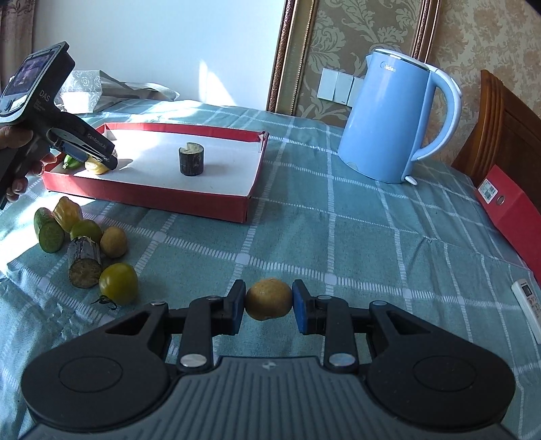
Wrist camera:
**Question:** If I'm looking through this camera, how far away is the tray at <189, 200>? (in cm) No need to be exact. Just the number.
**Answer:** 26

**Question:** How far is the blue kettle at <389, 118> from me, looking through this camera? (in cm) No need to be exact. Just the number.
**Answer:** 37

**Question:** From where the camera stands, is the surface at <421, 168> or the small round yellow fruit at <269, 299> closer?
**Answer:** small round yellow fruit at <269, 299>

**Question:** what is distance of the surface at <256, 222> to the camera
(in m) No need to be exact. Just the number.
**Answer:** 0.29

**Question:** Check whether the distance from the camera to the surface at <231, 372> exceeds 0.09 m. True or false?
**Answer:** false

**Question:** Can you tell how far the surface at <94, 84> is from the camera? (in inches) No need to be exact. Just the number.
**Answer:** 18

